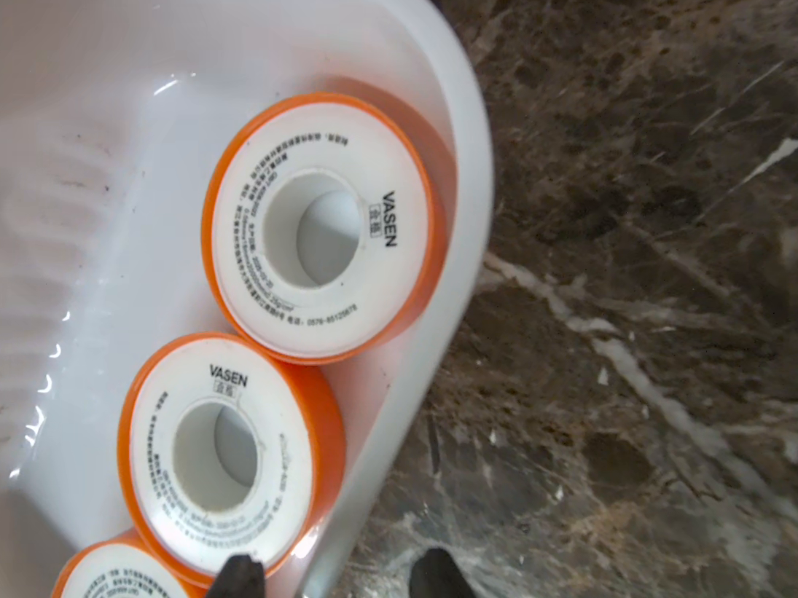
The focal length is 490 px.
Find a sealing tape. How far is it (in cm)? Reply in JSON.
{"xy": [229, 457], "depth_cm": 16.6}
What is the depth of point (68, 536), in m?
0.20
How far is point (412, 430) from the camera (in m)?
0.15
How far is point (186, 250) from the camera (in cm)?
18.6
